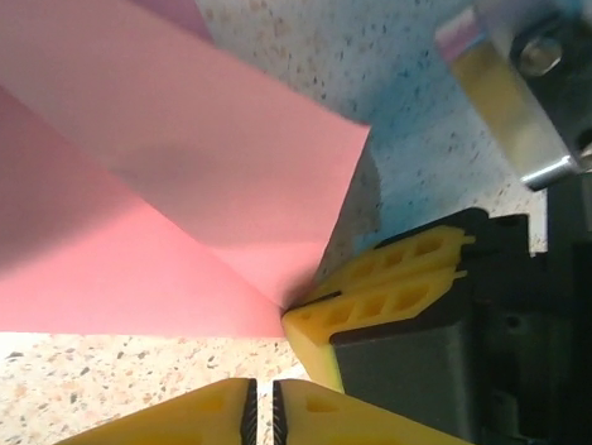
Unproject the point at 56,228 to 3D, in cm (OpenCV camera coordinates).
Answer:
(-5.8, 0.1, 11.4)

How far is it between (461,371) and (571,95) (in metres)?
0.064

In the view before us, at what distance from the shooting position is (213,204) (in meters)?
0.137

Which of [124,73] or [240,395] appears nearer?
[240,395]

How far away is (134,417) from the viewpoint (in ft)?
0.231

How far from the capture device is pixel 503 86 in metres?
0.093

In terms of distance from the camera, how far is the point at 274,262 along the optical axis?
156 mm

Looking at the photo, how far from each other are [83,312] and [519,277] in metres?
0.108

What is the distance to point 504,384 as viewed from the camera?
0.400 feet

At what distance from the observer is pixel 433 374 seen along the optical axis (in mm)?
120

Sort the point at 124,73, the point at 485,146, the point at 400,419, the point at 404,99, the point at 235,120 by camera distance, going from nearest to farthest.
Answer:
1. the point at 400,419
2. the point at 124,73
3. the point at 235,120
4. the point at 404,99
5. the point at 485,146

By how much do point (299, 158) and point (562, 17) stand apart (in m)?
0.081

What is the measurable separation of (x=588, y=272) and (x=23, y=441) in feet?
0.488

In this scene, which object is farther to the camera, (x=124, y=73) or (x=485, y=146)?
(x=485, y=146)

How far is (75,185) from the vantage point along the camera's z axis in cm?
11.4

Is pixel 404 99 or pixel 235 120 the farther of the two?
pixel 404 99

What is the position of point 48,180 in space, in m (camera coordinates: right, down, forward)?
(-0.057, -0.010, 0.110)

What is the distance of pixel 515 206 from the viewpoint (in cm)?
23.4

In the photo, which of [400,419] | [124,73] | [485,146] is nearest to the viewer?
[400,419]

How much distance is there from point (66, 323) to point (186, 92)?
0.067 metres

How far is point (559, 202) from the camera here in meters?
0.137

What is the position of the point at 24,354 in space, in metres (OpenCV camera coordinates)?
(-0.068, 0.033, 0.118)

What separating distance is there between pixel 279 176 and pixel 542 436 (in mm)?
95
